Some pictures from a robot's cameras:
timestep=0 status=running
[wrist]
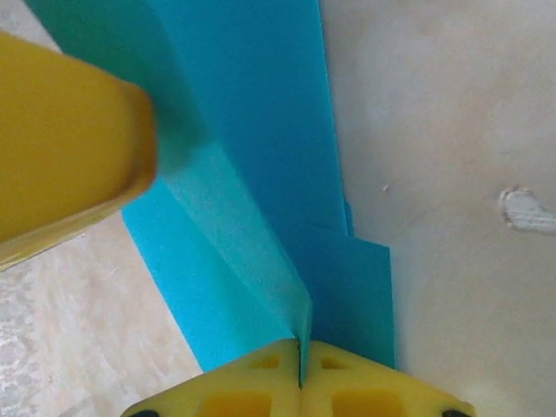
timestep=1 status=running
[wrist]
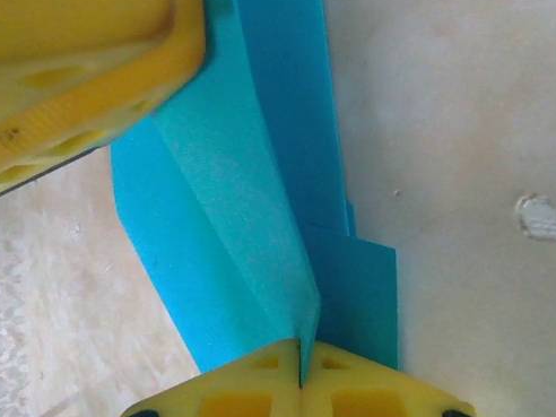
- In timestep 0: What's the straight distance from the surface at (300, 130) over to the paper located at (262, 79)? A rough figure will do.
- 13 millimeters
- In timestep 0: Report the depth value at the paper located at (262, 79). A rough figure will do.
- 90 millimeters
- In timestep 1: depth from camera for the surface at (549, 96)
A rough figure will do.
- 60 millimeters
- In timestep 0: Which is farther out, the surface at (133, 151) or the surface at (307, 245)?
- the surface at (307, 245)
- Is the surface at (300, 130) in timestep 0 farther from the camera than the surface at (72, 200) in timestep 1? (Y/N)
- N
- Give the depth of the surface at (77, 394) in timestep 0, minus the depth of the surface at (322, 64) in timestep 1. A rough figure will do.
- 132 millimeters
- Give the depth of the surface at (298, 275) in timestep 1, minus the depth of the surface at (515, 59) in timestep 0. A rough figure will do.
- 23 millimeters
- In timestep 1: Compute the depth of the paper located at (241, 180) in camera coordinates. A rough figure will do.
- 87 millimeters
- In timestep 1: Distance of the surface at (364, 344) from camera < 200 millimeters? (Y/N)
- Y
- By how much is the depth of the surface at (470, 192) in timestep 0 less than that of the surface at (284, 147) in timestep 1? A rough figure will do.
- 20 millimeters
